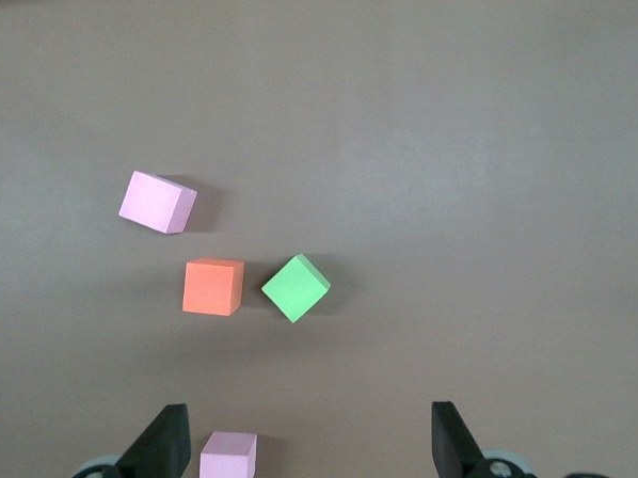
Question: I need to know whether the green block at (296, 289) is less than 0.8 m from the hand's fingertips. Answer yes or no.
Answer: yes

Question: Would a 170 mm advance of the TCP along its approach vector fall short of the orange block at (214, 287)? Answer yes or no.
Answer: yes

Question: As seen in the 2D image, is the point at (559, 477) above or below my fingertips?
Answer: In the 2D image, the point at (559, 477) is below the fingertips.

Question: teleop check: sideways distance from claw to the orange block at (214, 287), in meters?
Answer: Should be 0.139 m to the left.

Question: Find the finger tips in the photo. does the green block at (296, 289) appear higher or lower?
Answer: In the photo, the green block at (296, 289) appears higher than the finger tips.

